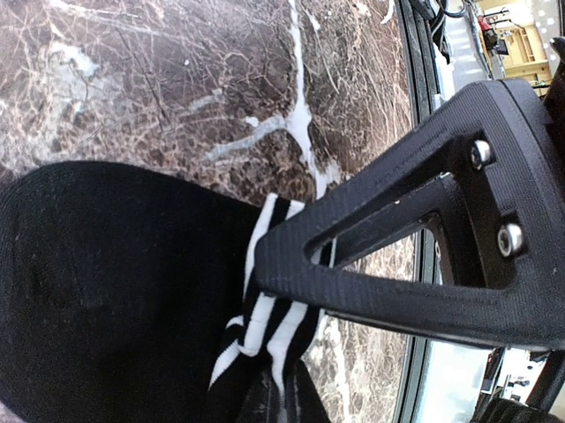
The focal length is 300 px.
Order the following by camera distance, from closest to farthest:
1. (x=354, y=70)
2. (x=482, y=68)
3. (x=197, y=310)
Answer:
(x=197, y=310) → (x=354, y=70) → (x=482, y=68)

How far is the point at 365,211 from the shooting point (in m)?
0.08

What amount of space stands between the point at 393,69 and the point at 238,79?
134 millimetres

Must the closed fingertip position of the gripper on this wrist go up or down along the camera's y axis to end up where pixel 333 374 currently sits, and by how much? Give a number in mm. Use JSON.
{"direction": "down", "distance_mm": 24}

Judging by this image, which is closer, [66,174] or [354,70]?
[66,174]

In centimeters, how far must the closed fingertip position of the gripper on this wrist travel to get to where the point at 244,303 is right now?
2.8

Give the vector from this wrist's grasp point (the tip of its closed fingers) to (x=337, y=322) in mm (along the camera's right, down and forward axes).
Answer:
(26, -4, 39)

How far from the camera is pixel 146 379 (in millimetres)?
73

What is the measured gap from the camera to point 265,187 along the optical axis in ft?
0.34

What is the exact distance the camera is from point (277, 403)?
2.78 inches

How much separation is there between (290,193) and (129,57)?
2.88 inches

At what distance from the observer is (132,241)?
74mm

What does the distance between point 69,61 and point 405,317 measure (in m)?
0.11

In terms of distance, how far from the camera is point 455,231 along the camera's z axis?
0.271 feet

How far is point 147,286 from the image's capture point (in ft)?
0.25

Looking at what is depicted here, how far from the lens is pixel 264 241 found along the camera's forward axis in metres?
0.09

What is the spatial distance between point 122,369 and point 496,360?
0.85m

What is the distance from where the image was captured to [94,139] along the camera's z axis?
0.221 ft

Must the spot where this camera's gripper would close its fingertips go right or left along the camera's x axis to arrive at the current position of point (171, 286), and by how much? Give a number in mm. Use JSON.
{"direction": "left", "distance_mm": 32}

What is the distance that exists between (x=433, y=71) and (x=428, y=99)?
4.6 cm

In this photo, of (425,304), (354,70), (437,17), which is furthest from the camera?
(437,17)

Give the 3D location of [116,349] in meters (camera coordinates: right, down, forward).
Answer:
(-0.043, 0.037, 0.068)

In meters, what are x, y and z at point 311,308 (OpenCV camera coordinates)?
(0.011, 0.030, 0.091)

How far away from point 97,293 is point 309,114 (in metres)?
0.10

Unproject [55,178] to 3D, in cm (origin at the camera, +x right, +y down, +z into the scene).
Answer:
(-5.4, -0.8, 6.0)

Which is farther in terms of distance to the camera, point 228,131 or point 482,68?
point 482,68

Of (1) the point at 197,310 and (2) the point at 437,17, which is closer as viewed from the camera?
(1) the point at 197,310
